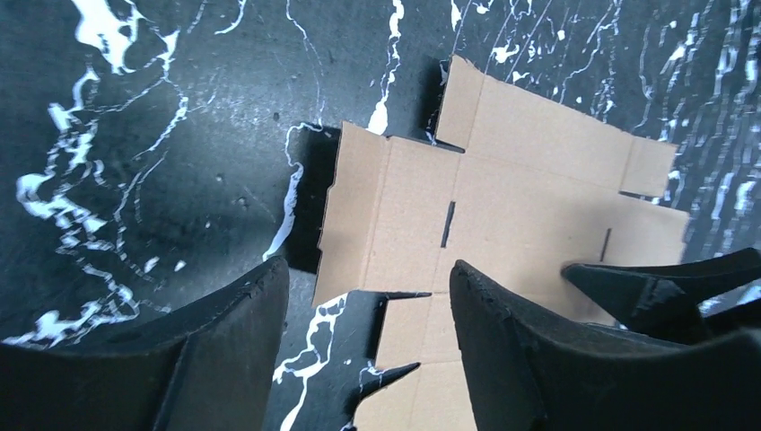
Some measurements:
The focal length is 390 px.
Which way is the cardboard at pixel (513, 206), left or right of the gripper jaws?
Right
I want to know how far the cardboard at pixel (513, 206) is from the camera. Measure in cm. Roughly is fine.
27 centimeters
